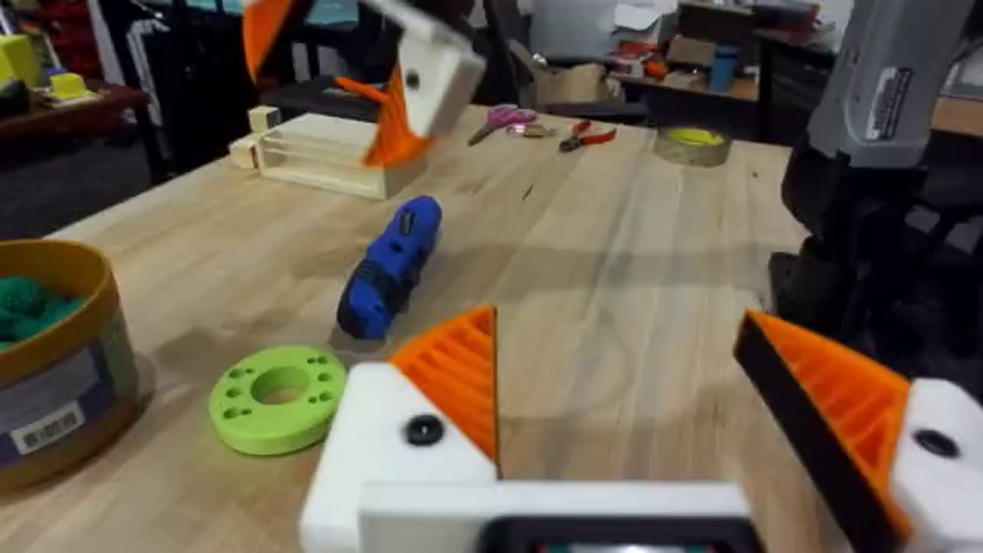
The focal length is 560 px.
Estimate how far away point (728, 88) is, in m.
1.822
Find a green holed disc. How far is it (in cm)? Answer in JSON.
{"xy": [274, 398], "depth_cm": 38.3}
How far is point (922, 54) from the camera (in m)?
0.344
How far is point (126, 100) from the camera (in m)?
1.360
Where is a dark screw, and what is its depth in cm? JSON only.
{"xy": [424, 427], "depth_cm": 13.6}
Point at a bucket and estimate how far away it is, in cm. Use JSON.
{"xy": [69, 367], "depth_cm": 30.4}
